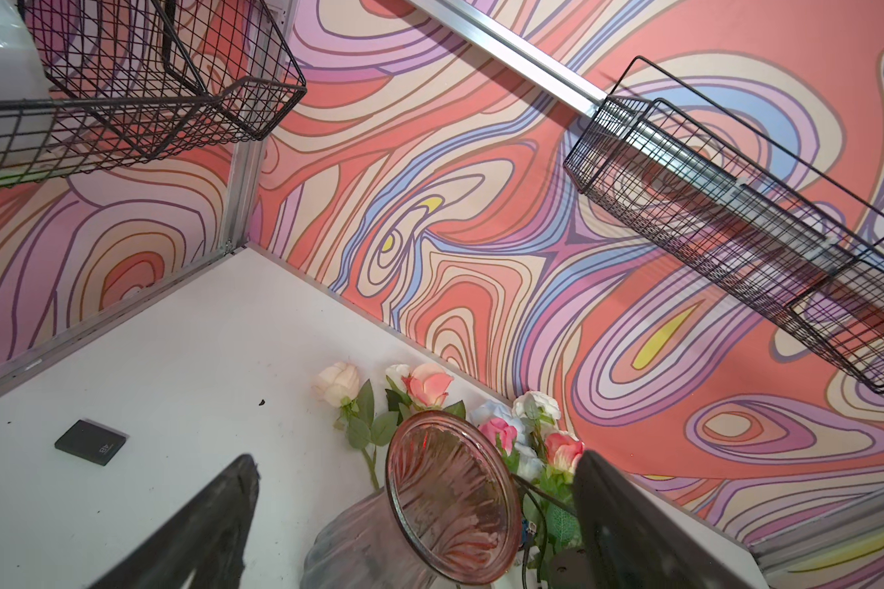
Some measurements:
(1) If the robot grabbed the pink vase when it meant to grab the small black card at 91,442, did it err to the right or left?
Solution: Right
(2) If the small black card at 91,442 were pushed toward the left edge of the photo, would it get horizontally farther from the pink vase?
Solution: Yes
